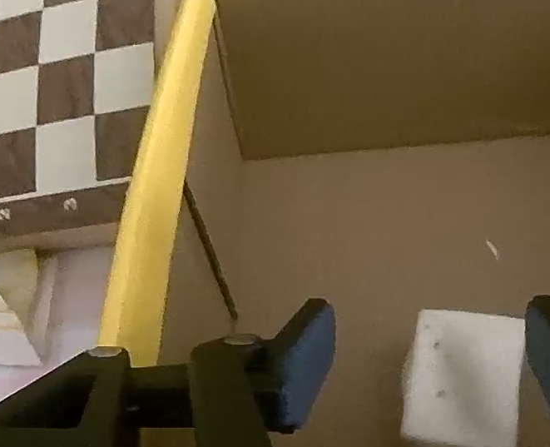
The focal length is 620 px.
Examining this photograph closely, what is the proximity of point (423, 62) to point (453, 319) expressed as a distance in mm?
124

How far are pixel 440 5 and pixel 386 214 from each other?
0.330 ft

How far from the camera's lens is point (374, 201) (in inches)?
11.70

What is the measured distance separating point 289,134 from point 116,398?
0.234 meters

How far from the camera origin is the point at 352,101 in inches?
11.55

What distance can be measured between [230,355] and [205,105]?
0.150 meters

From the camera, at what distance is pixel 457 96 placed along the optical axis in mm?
287

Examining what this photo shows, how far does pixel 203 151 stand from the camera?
22.9 centimetres

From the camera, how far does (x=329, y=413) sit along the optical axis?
0.237 m

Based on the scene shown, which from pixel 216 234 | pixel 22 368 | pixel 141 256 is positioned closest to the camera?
pixel 141 256

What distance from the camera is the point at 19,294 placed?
11.00 inches

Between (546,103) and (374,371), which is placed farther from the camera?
(546,103)

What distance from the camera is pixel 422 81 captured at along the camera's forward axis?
0.923 feet

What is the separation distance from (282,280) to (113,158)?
0.301 feet

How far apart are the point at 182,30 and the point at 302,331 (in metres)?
0.130

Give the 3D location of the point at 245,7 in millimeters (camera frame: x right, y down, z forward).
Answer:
(-15, -91, 256)

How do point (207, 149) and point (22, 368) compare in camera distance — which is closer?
point (207, 149)

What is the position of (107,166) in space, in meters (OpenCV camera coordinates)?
(-0.074, -0.023, 0.266)

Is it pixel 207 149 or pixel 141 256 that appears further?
pixel 207 149

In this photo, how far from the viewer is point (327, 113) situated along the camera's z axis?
0.981ft

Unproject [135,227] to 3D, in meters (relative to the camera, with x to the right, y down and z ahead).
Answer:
(-0.035, 0.001, 0.154)

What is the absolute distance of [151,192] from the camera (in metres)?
0.167

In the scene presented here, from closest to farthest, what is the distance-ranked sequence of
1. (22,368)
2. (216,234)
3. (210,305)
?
(210,305) → (216,234) → (22,368)
